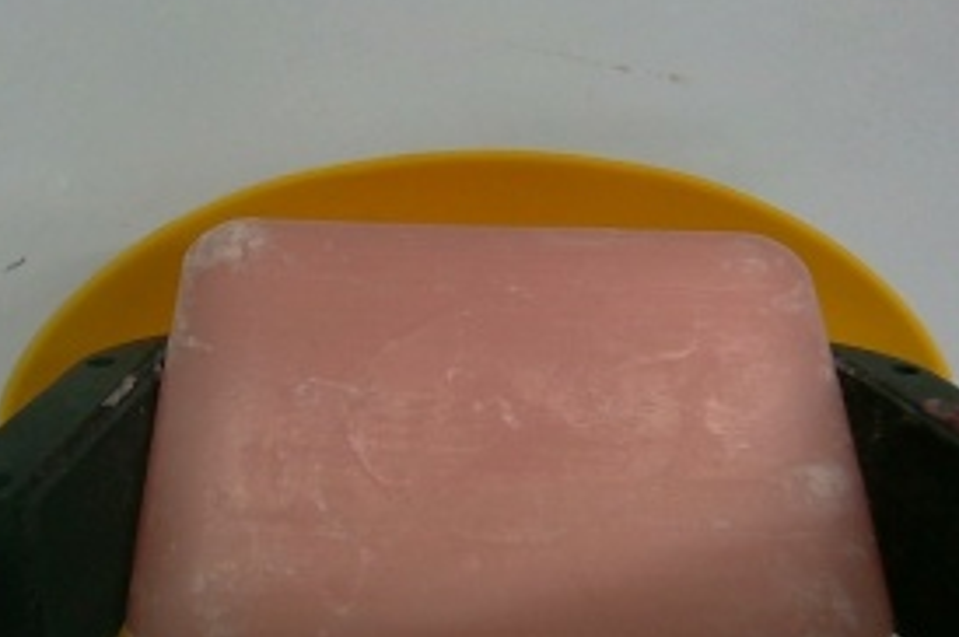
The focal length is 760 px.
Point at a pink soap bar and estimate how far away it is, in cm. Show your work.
Pixel: (502, 491)
Edges: (155, 458), (852, 458)
Size in pixels = 852 − 155 = 697 px
Physical size ≈ 7.1 cm
Depth = focal length × physical size ÷ size in pixels = 760 × 7.1 ÷ 697 = 7.7 cm
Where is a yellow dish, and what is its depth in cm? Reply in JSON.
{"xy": [460, 187], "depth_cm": 11.5}
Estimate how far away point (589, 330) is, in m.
0.081
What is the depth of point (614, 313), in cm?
8.2
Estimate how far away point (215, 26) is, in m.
0.184
